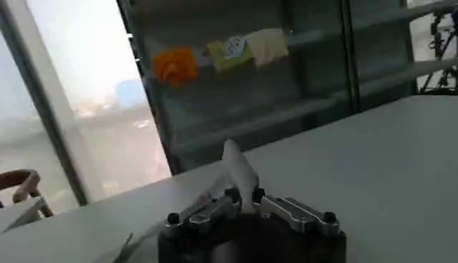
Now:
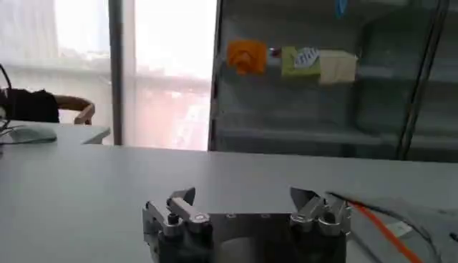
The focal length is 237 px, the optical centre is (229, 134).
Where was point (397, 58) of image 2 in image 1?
[319, 18]
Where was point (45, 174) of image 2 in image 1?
out of view
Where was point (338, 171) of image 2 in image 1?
[294, 152]
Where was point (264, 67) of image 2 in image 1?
[196, 70]
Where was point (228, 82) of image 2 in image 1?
[171, 97]
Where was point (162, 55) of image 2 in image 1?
[94, 93]
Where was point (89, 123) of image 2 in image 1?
[35, 194]
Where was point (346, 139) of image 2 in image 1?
[303, 111]
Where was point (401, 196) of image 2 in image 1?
[360, 155]
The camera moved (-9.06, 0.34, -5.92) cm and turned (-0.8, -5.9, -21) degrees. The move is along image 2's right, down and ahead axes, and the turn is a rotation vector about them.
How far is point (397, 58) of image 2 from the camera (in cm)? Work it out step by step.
In image 1: (319, 18)
Lens distortion: small
Without the rotation = (319, 18) rotated by (0.8, 5.9, 21) degrees = (388, 55)
Shift in x = 388 - 397 = -9 px, too small to triangulate
Depth by eye: about 122.1 cm
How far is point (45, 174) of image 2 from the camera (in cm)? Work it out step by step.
In image 1: out of view, so can't triangulate
Depth by eye: about 45.5 cm
